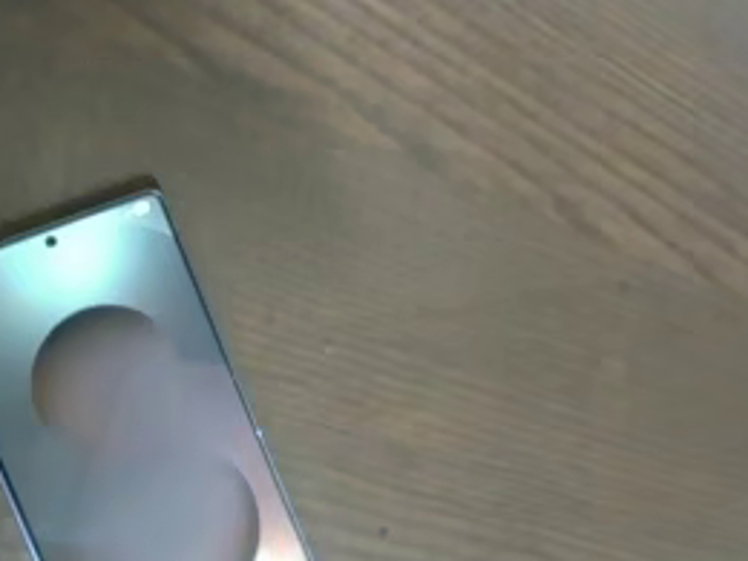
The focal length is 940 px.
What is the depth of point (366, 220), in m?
0.364
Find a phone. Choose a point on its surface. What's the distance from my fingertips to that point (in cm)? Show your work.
Where the fingertips would meet: pixel (415, 539), depth ≈ 9.5 cm
Phone: pixel (76, 320), depth ≈ 29.2 cm
Ahead = object depth - fingertip depth = 29.2 - 9.5 = 19.7 cm
Right of the fingertips ≈ -10.8 cm
Down from the fingertips ≈ 0.1 cm
Distance = √(ahead² + right² + down²) = √(19.7² + (-10.8)² + 0.1²) = 22.5 cm
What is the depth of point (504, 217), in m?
0.402
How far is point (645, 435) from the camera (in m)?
0.426
